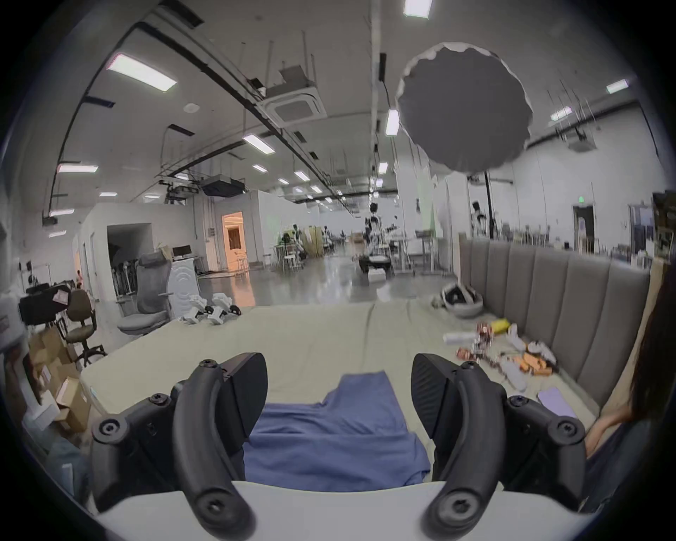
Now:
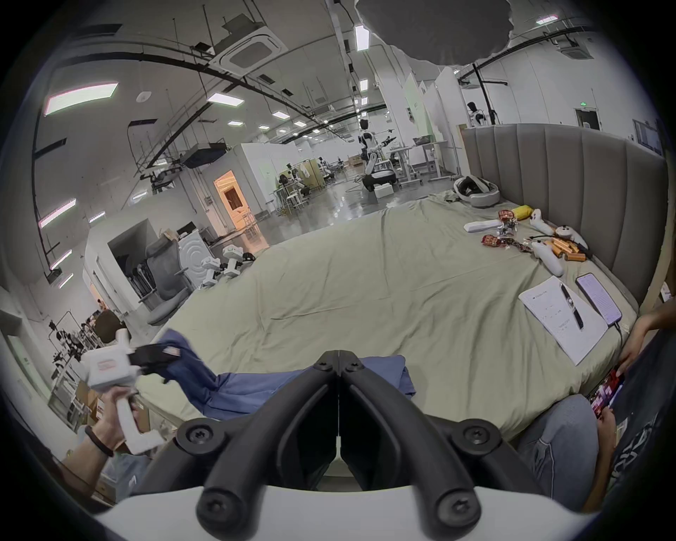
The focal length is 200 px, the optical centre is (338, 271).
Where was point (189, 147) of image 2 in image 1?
[212, 174]
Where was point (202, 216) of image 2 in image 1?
[201, 244]
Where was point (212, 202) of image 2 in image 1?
[214, 234]
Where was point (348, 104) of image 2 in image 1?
[364, 181]
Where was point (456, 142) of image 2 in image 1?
[454, 242]
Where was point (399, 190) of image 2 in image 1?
[392, 278]
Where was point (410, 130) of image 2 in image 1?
[414, 220]
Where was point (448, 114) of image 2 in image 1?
[452, 213]
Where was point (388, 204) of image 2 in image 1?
[378, 289]
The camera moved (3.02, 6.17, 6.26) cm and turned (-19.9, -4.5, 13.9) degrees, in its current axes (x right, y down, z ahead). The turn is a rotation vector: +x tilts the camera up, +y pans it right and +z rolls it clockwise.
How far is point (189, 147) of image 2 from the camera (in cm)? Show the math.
In image 1: (212, 174)
Lens distortion: too large to triangulate
Depth ≈ 511.2 cm
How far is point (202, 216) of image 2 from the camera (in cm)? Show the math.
In image 1: (201, 244)
Lens distortion: too large to triangulate
Depth ≈ 654.2 cm
